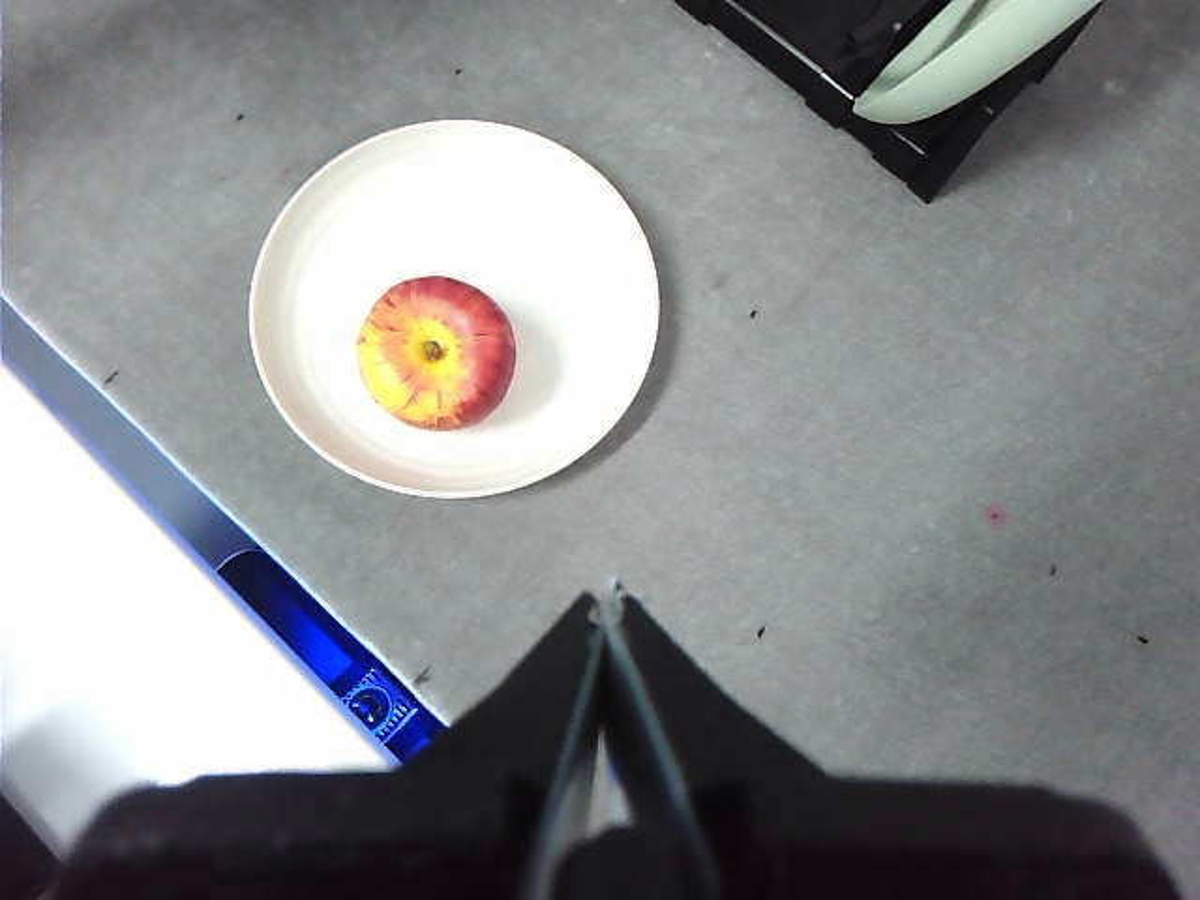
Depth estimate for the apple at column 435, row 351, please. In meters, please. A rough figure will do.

~0.37 meters

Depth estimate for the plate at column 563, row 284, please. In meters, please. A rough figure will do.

~0.44 meters

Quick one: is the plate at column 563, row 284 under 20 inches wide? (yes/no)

yes

